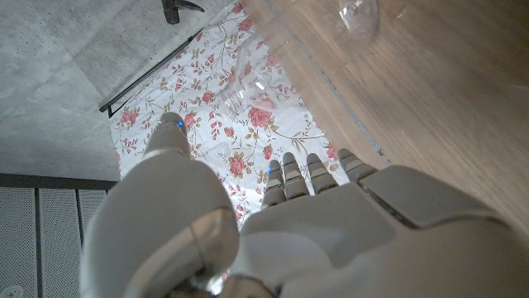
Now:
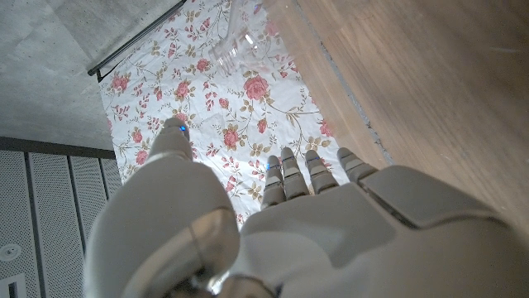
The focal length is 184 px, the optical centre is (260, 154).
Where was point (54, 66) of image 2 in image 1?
[68, 106]
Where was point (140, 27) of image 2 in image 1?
[149, 66]
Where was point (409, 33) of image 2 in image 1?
[418, 68]
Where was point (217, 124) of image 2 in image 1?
[223, 153]
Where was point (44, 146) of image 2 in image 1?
[54, 181]
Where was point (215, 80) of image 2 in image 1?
[220, 110]
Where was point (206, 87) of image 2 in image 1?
[211, 117]
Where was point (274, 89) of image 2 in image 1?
[277, 116]
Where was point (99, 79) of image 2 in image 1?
[110, 115]
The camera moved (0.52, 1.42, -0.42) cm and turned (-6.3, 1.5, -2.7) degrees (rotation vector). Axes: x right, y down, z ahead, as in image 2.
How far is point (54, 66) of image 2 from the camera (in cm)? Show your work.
In image 1: (68, 106)
Lens distortion: small, but non-square pixels can throw off triangulation
Depth by eye ≈ 86.1 cm
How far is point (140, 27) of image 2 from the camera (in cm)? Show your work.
In image 1: (149, 66)
Lens distortion: small, but non-square pixels can throw off triangulation
Depth by eye ≈ 86.1 cm
